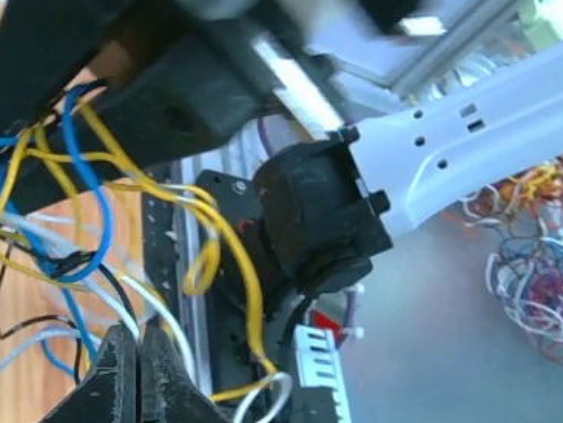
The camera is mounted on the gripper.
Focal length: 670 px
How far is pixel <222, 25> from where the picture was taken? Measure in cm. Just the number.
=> 13.2
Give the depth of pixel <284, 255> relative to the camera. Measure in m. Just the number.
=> 0.423
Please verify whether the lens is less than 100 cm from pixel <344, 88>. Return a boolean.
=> true
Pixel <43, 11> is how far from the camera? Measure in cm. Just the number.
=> 13.2
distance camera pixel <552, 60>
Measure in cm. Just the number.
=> 39.8
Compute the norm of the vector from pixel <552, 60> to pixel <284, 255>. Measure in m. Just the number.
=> 0.179
